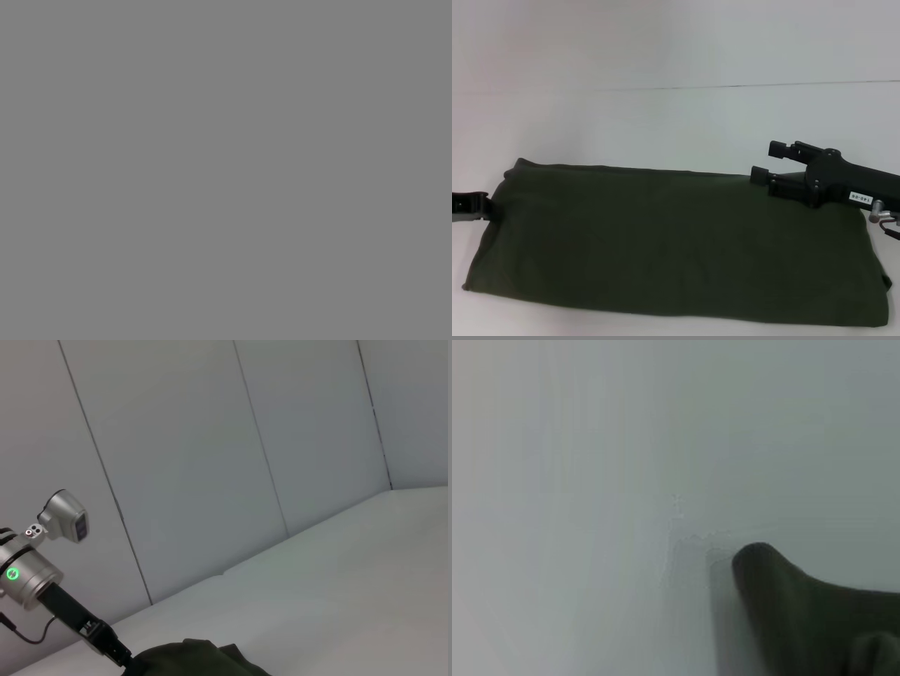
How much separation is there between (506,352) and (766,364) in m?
0.089

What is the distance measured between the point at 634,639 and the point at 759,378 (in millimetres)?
109

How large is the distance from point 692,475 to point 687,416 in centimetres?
2.1

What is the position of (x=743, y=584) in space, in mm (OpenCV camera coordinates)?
(19, 22, 259)

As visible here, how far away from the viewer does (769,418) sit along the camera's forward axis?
0.974 ft

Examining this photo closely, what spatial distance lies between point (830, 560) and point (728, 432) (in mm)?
52

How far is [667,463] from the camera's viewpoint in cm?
27.1

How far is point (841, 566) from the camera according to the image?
0.913ft

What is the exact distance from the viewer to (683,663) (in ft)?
0.789

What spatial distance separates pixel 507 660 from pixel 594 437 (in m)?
0.074

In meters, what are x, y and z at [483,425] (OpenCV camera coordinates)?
(-0.052, -0.022, 0.253)

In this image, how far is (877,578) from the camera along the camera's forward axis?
0.282 metres

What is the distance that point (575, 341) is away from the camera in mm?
280

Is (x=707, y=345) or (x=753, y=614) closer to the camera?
(x=753, y=614)

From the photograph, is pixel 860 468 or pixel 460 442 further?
pixel 860 468

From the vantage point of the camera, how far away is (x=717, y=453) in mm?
281

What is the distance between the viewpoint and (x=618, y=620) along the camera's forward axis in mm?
239

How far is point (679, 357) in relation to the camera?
294 millimetres

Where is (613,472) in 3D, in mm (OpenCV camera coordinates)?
(-18, -10, 262)

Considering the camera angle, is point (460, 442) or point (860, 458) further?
point (860, 458)

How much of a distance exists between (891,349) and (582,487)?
0.145 metres
